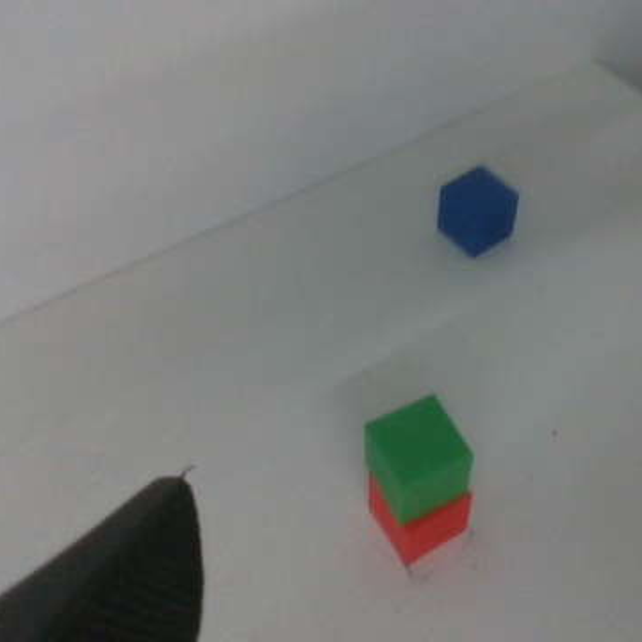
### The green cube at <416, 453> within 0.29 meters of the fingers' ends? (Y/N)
N

